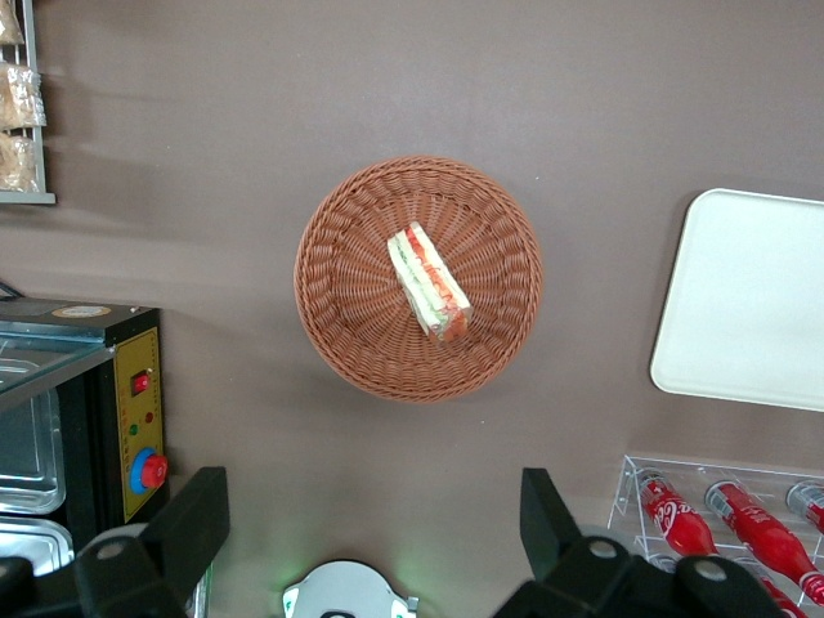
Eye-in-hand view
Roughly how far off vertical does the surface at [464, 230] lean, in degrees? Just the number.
89

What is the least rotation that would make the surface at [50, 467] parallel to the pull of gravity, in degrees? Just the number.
81

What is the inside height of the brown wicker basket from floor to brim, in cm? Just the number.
5

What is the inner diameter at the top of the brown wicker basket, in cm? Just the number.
28

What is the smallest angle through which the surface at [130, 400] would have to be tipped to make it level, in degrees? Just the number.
90

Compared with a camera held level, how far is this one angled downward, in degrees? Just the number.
78

